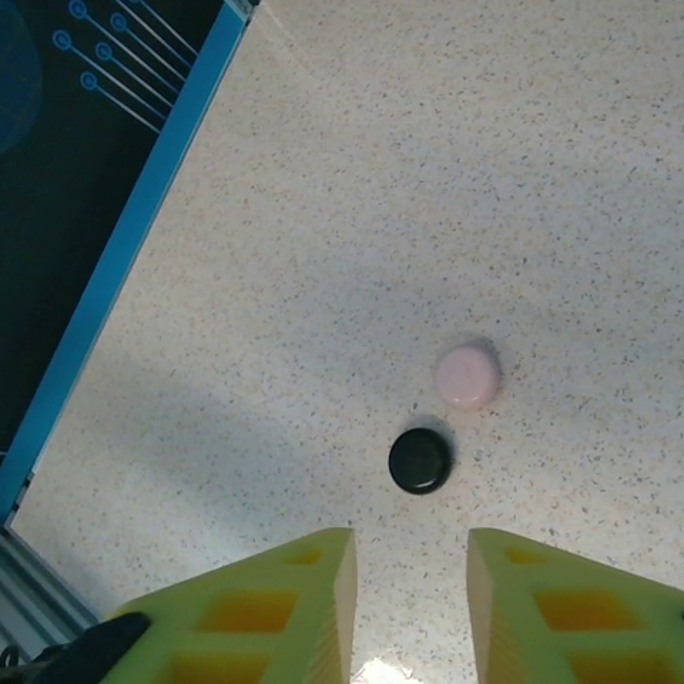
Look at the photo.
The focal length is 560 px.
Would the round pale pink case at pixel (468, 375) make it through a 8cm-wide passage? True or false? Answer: True
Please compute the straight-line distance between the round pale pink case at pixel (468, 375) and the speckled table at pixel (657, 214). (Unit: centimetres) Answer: 17.9cm
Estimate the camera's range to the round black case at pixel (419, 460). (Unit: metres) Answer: 0.408m
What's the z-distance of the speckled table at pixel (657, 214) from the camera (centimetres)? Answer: 40.0cm
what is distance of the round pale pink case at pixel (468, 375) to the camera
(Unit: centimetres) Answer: 40.9cm
